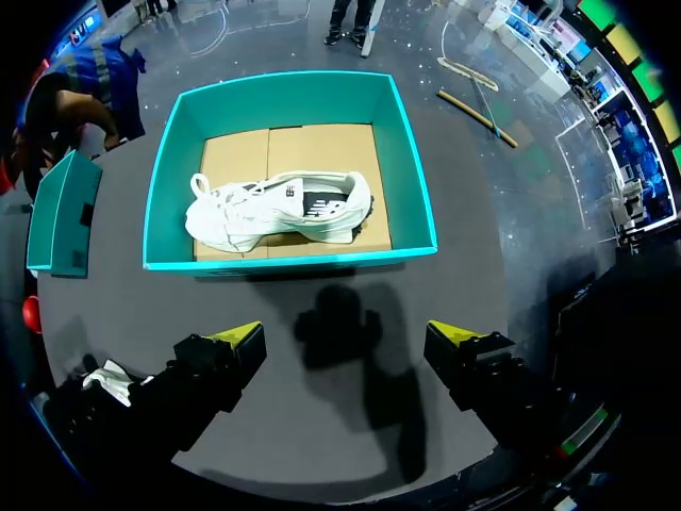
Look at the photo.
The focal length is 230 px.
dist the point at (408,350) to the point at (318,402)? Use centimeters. 18.4 centimeters
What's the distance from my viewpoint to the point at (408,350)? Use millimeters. 360 millimeters
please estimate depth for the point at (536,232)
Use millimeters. 1413 millimeters
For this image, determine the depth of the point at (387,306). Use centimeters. 37.0 centimeters
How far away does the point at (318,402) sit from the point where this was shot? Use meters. 0.324 meters
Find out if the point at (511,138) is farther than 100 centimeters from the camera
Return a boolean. True
